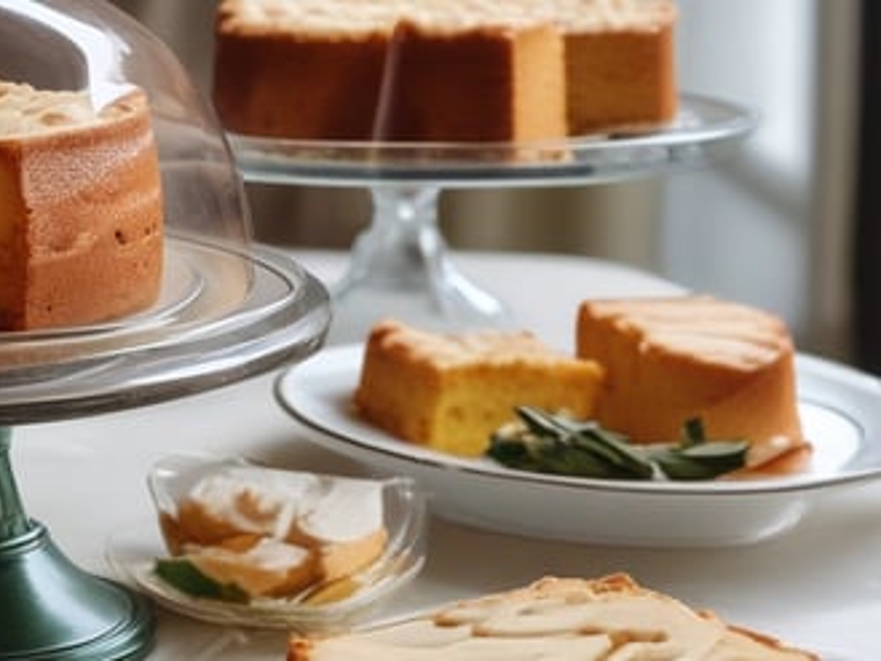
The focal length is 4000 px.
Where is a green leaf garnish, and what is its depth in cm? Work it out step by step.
Position in the image: (609, 450)
Endpoints: (491, 440), (743, 461)
Apparent size = sqrt((743 - 491)^2 + (461 - 440)^2) = 253 px
Physical size ≈ 8.8 cm
Depth = focal length * physical size / apparent size = 4000 * 8.8 / 253 = 139.1 cm
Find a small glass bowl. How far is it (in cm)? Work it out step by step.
Position in the image: (269, 608)
Endpoints: (108, 549), (424, 560)
Apparent size = sqrt((424 - 108)^2 + (560 - 549)^2) = 316 px
Physical size ≈ 10.5 cm
Depth = focal length * physical size / apparent size = 4000 * 10.5 / 316 = 132.9 cm
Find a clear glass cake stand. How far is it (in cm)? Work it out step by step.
Position in the image: (432, 169)
Endpoints: (250, 180), (753, 127)
Apparent size = sqrt((753 - 250)^2 + (180 - 127)^2) = 506 px
Physical size ≈ 21.2 cm
Depth = focal length * physical size / apparent size = 4000 * 21.2 / 506 = 167.6 cm
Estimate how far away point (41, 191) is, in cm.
126.2
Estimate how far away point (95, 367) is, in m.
1.200
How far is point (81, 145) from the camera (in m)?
1.273
